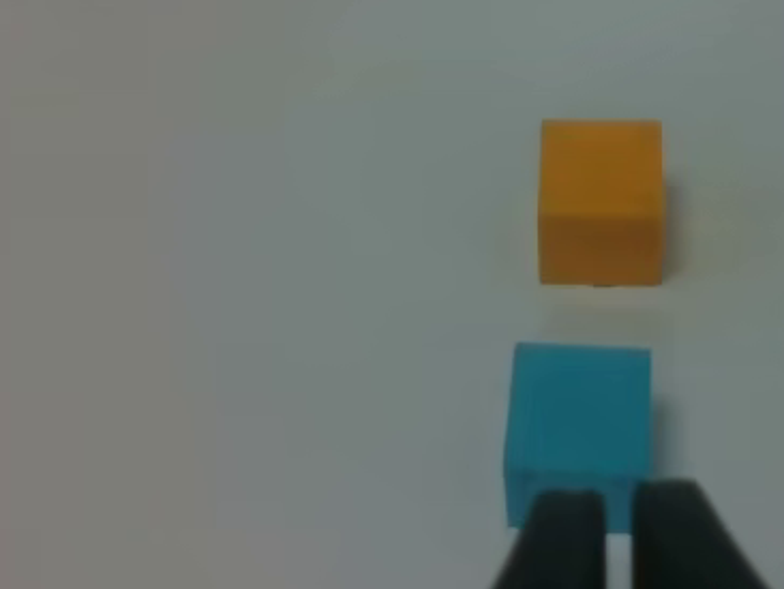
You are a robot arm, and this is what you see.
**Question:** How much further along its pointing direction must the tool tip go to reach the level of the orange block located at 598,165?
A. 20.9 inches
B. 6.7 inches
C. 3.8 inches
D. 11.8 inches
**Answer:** D

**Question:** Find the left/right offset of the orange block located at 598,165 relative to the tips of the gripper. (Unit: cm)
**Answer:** right: 1.8 centimetres

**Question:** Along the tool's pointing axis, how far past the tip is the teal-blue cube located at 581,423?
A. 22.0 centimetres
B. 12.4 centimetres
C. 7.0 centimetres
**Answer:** A

